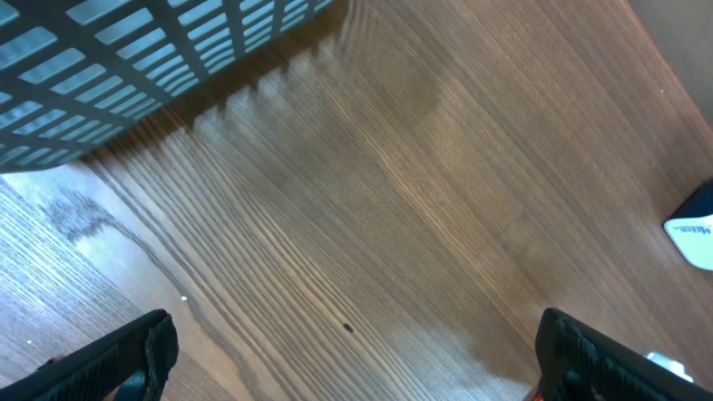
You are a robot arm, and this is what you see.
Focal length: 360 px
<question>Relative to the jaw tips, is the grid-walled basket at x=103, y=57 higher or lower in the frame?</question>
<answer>Higher.</answer>
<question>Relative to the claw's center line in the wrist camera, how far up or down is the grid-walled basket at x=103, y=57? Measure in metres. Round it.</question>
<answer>Up: 0.06 m.</answer>
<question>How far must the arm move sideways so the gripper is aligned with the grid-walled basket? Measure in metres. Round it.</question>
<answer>Left: 0.13 m.</answer>
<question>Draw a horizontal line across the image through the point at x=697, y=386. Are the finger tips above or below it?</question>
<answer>Above.</answer>
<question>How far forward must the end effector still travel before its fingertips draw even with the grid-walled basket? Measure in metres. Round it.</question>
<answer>0.12 m.</answer>
